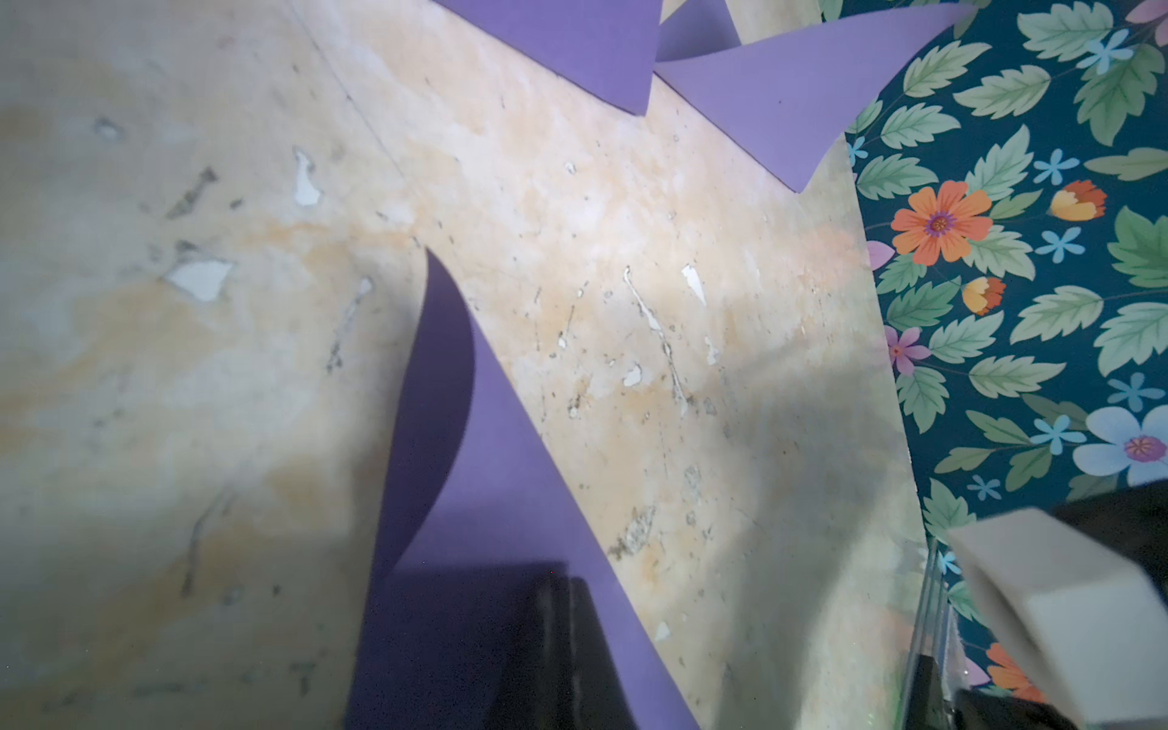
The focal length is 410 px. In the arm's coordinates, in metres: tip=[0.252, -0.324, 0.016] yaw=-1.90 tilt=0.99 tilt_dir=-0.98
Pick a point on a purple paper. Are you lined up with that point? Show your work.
Purple paper: pixel (699, 31)
Spot straight below the gripper: (546, 591)
Gap right in the picture ≈ 0.103 m
Gap up in the picture ≈ 0.252 m
Picture right, in the arm's axes = (cos(yaw), sin(yaw)) = (cos(-1.90), sin(-1.90)) = (-0.323, -0.946)
Picture up, in the arm's axes = (-sin(yaw), cos(yaw)) = (0.946, -0.323)
Move = gap right × picture right + gap up × picture up = 0.103 × (-0.323, -0.946) + 0.252 × (0.946, -0.323) = (0.205, -0.179) m
Goal = tip + move = (0.252, -0.324) + (0.205, -0.179) = (0.457, -0.503) m
Length of the move = √(0.205² + (-0.179)²) = 0.272 m
Lined up (within 0.02 m)? 0.272 ≥ 0.02, so no
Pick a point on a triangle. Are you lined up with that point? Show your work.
Triangle: pixel (785, 89)
Spot straight below the gripper: (546, 591)
Gap right in the picture ≈ 0.133 m
Gap up in the picture ≈ 0.214 m
Picture right, in the arm's axes = (cos(yaw), sin(yaw)) = (cos(-1.90), sin(-1.90)) = (-0.323, -0.946)
Picture up, in the arm's axes = (-sin(yaw), cos(yaw)) = (0.946, -0.323)
Move = gap right × picture right + gap up × picture up = 0.133 × (-0.323, -0.946) + 0.214 × (0.946, -0.323) = (0.159, -0.195) m
Goal = tip + move = (0.252, -0.324) + (0.159, -0.195) = (0.411, -0.519) m
Length of the move = √(0.159² + (-0.195)²) = 0.252 m
Lined up (within 0.02 m)? 0.252 ≥ 0.02, so no
